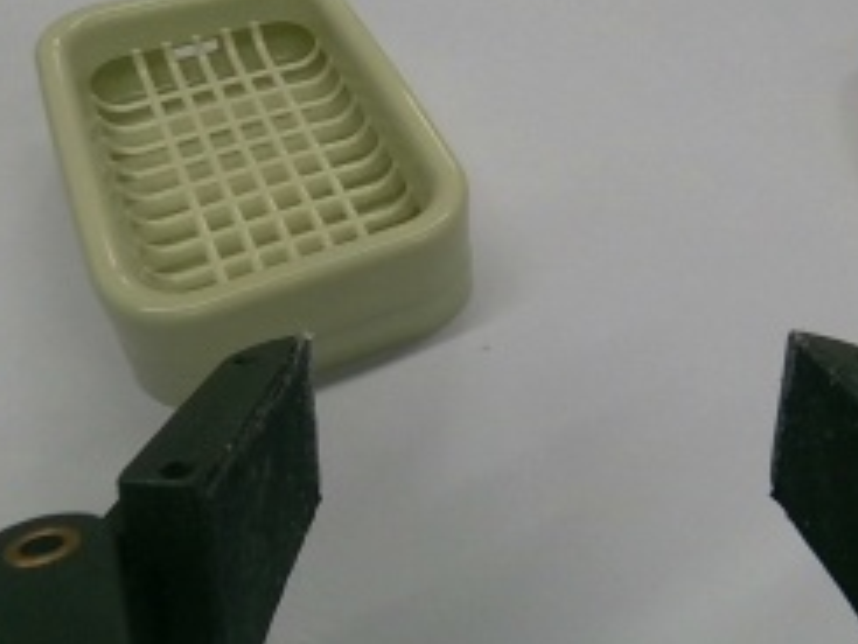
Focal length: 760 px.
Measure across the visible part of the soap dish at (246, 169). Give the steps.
Real size ≈ 8.3 cm
Opposite edges: (78, 228), (432, 129)
Apparent size = sqrt((432 - 78)^2 + (228 - 129)^2) = 368 px
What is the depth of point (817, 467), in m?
0.092
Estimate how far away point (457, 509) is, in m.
0.162
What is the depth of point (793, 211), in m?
0.218
